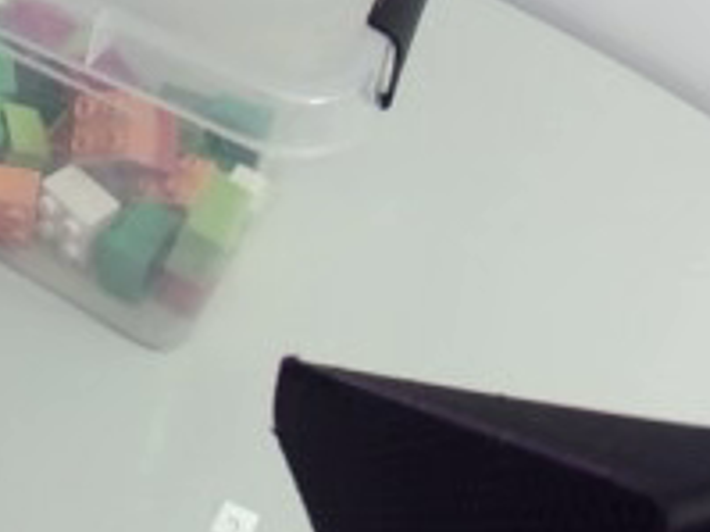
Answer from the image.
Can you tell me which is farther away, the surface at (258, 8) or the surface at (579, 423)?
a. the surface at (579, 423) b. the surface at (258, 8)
b
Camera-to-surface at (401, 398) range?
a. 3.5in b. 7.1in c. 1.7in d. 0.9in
a
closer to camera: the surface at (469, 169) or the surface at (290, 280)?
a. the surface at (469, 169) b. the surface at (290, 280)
b
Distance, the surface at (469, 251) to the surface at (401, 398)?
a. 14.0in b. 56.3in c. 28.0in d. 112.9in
a
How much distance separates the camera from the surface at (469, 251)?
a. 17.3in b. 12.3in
a
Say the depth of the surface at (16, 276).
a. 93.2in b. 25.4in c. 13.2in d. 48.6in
c
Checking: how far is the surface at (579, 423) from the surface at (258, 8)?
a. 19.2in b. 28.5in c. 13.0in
c
